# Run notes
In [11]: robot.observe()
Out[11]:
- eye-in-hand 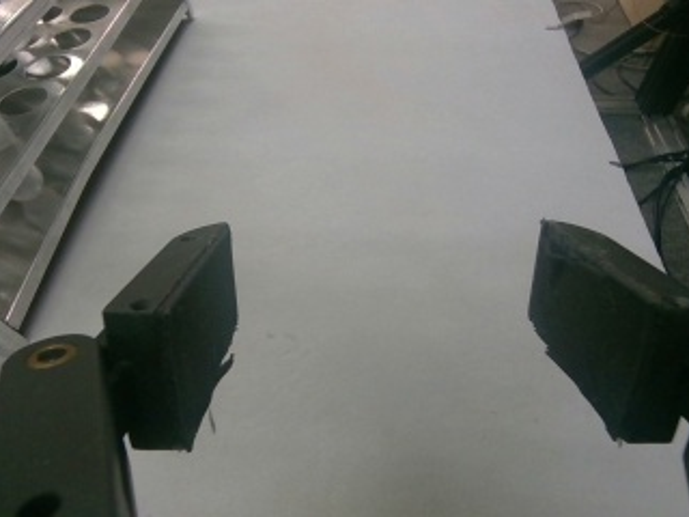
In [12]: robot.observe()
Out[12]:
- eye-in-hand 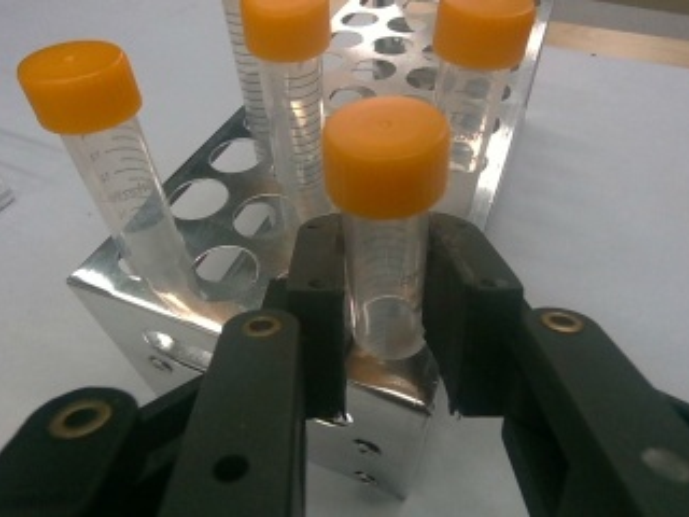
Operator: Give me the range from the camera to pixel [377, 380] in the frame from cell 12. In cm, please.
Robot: 10.2 cm
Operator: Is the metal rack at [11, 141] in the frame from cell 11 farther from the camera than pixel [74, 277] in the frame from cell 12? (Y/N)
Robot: Y
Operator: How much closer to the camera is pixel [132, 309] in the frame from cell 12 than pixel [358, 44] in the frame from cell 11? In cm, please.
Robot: 15.4 cm
